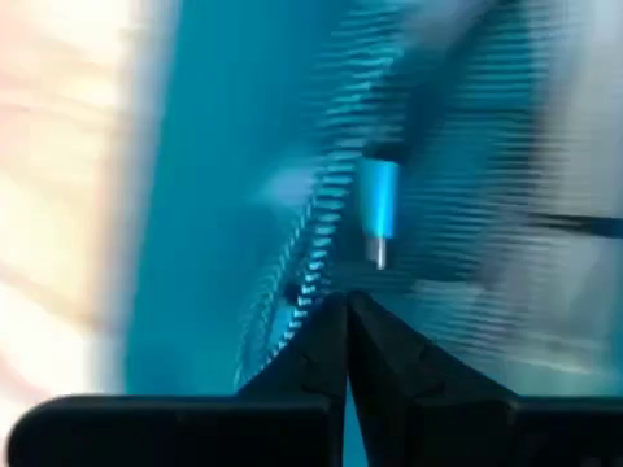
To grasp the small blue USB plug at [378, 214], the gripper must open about 1.0 cm.
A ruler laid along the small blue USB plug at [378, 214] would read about 3.3 cm.
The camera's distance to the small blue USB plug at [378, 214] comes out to 12.7 cm.
